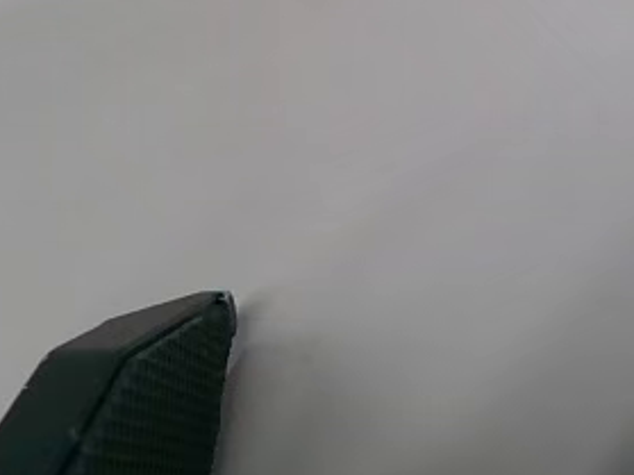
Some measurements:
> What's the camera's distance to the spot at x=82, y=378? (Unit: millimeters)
77 mm
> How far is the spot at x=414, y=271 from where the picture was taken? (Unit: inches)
4.5 in
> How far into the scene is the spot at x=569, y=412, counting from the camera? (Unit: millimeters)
99 mm
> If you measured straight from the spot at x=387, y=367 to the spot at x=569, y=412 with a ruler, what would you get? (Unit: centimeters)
2.2 cm
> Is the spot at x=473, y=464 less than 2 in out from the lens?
no
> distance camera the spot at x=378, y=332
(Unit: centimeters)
10.9 cm
